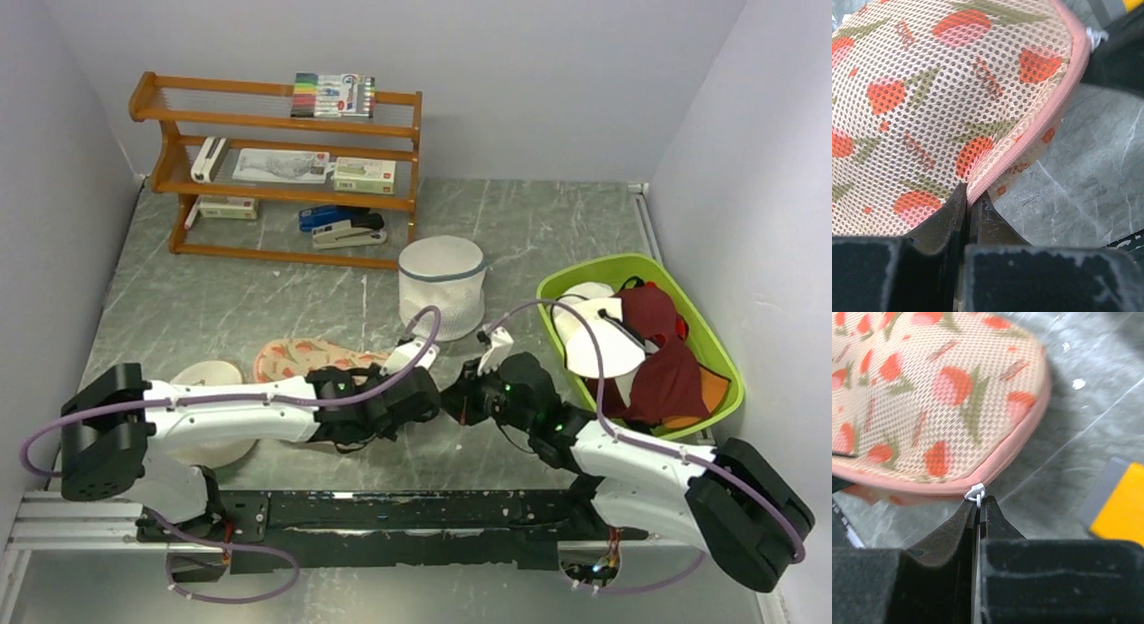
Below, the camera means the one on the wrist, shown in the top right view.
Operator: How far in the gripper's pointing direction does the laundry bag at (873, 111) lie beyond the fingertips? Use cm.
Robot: It's 3.1 centimeters.
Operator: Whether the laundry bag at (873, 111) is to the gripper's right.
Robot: No.
